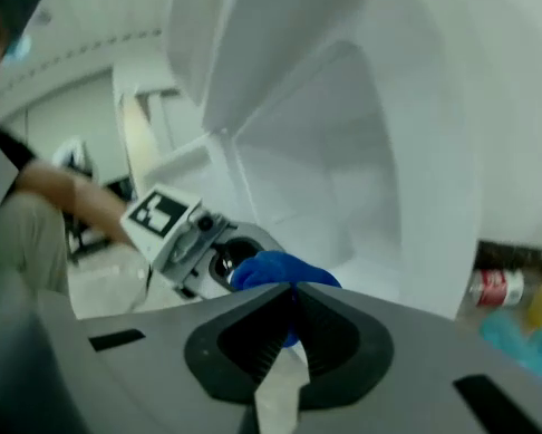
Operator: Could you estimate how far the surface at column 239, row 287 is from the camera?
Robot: 0.157 m
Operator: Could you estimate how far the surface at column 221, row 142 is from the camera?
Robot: 0.265 m
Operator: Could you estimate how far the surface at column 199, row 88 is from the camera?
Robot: 0.154 m
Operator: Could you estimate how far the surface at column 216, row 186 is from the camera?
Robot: 0.330 m
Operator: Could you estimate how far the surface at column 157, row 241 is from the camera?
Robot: 0.150 m
